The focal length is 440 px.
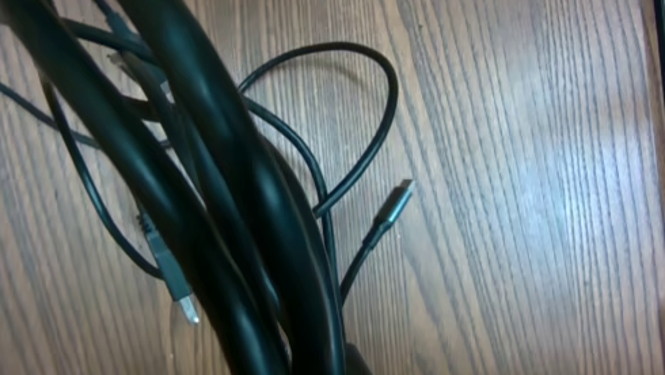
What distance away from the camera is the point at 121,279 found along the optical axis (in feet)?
0.901

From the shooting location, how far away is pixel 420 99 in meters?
0.304

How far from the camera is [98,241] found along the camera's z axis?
0.274 metres

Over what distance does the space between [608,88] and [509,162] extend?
0.302 ft

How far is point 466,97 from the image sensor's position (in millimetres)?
308

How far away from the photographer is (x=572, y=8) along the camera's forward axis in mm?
320

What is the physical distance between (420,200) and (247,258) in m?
0.250

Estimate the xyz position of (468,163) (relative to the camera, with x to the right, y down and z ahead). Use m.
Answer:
(0.093, -0.016, 0.307)

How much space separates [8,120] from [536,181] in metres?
0.350

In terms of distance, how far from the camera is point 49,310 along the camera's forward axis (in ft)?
0.881

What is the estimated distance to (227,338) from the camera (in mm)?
59

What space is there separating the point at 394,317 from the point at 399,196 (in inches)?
3.22

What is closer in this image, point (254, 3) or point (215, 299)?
point (215, 299)

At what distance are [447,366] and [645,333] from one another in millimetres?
151

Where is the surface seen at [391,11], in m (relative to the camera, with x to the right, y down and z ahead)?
(0.039, -0.118, 0.303)

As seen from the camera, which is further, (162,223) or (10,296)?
(10,296)

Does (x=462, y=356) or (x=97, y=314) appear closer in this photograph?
(x=97, y=314)

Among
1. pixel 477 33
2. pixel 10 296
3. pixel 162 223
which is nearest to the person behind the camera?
pixel 162 223

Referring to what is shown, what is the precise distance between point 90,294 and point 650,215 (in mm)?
391

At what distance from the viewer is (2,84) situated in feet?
0.879

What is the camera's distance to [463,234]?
30.5 centimetres

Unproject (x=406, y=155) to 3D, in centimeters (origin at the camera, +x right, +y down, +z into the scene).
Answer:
(5.0, -2.1, 30.1)

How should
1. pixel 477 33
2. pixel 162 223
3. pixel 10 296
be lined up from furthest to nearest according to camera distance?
pixel 477 33 → pixel 10 296 → pixel 162 223
